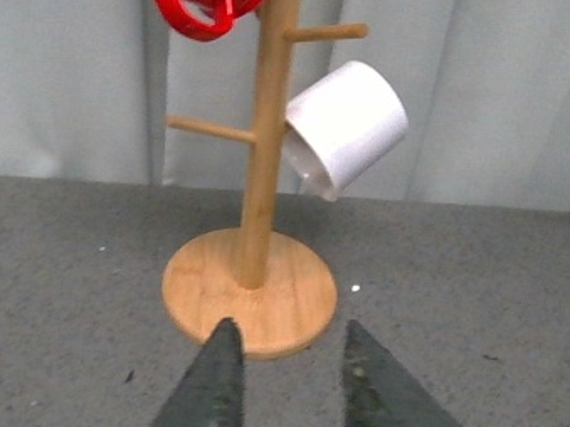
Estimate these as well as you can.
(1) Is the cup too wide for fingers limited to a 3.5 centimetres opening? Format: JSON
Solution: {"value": true}
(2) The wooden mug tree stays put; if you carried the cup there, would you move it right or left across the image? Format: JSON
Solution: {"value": "left"}
